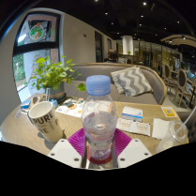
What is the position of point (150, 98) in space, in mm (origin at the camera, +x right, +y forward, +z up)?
(649, 865, -3)

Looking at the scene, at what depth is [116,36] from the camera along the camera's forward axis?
4.49m

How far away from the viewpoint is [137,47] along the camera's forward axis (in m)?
4.38

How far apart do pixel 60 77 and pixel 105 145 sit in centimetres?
42.2

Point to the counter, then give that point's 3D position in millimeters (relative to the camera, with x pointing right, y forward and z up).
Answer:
(146, 141), at (170, 219, -154)

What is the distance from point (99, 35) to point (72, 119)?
4312 mm

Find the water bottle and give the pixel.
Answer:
[98,116]

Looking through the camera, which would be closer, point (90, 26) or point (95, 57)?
point (90, 26)

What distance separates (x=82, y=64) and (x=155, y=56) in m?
5.55

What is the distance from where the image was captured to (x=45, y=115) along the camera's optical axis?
179 mm

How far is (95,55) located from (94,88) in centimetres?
361.0

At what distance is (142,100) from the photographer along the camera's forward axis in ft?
2.78

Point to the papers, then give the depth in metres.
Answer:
[133,127], 0.285 metres

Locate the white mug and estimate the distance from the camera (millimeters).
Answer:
(46, 118), 183 millimeters

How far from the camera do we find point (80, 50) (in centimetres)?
214.7

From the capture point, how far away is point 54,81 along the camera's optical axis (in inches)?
15.86

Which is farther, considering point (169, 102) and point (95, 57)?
point (95, 57)

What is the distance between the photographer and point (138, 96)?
0.94 m

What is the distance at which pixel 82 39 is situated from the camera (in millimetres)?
2122

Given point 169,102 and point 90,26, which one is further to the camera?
point 90,26

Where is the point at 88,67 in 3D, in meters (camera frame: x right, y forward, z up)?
(-0.164, 1.337, 0.532)
